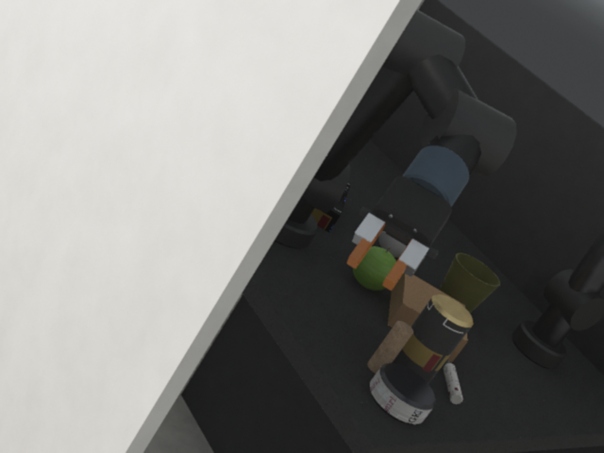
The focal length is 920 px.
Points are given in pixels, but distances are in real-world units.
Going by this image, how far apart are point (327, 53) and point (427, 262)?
104.2 centimetres

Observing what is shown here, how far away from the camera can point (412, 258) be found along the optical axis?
3.598 feet

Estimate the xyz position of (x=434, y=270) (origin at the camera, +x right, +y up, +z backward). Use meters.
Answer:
(0.244, -0.081, -1.692)

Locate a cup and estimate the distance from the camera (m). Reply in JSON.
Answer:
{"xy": [467, 283], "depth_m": 1.526}

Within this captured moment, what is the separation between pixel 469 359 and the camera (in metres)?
1.45

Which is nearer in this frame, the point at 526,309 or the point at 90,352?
the point at 90,352

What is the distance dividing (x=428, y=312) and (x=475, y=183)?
0.78 m

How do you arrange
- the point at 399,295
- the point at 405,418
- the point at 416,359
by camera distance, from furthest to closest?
the point at 399,295 → the point at 416,359 → the point at 405,418

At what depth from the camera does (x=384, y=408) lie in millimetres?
1171

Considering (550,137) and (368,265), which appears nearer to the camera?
(368,265)

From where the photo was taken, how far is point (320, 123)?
70.1cm

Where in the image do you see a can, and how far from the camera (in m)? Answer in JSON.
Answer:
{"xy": [434, 336], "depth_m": 1.232}

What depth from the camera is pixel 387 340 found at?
1235mm

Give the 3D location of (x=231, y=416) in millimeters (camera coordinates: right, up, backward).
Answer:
(-186, -502, -2430)

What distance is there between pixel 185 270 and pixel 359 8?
10.69 inches

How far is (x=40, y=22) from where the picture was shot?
3.478ft

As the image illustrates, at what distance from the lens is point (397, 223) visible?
3.666 feet

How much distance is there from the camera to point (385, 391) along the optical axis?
1170 millimetres

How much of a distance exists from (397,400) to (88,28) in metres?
0.58
